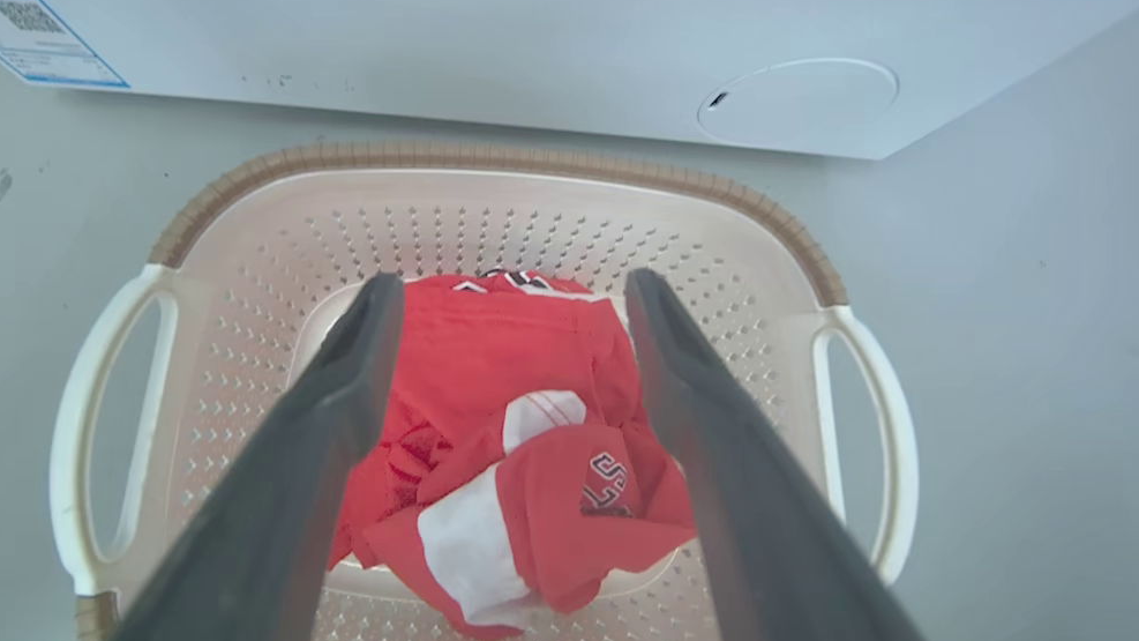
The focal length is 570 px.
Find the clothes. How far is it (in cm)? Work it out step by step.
Location: (509, 374)
Opposite edges: (483, 640), (584, 287)
Apparent size = sqrt((584 - 483)**2 + (640 - 287)**2) = 367 px
Actual size ~ 19.1 cm
Distance from the camera = focal length * actual size / apparent size = 570 * 19.1 / 367 = 29.7 cm
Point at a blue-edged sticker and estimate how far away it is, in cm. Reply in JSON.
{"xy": [7, 25], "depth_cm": 31.9}
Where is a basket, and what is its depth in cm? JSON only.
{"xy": [486, 156], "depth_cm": 25.9}
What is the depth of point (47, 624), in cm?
32.2
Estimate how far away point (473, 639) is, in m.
0.29
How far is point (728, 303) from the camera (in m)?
0.32
